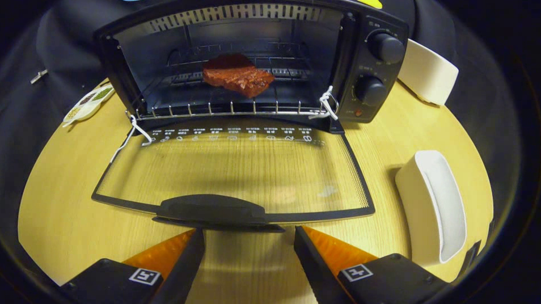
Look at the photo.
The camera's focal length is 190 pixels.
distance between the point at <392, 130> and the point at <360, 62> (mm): 164
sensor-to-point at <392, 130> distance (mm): 254
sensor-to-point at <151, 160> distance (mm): 199
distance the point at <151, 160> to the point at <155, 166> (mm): 15
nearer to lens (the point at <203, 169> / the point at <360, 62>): point at <360, 62>
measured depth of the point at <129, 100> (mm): 170
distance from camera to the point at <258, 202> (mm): 168
